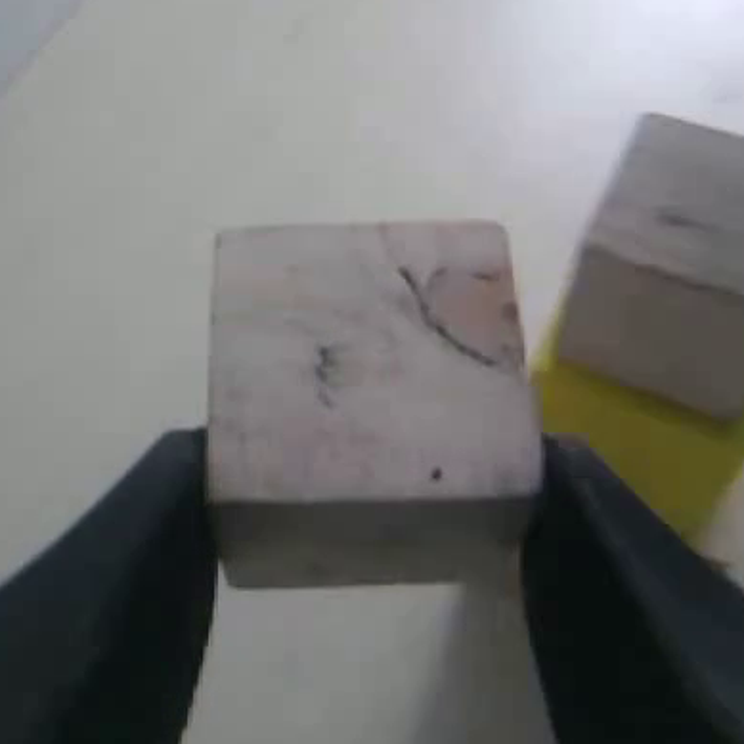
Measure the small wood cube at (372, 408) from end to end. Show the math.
True span ≈ 4.4 cm
Endpoints: (368, 226), (377, 582)
Span in pixels = √((377 − 368)² + (582 − 226)²) = 356 px
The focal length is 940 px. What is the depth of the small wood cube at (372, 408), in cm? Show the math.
Distance from the camera = focal length × true span ÷ span in pixels = 940 × 4.4 ÷ 356 = 11.6 cm
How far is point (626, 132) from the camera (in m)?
0.501
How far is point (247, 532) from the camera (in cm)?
11.0
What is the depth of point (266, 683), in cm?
6.6
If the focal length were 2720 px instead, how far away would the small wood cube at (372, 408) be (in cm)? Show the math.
Distance from the camera = focal length × true span ÷ span in pixels = 2720 × 4.4 ÷ 356 = 33.6 cm
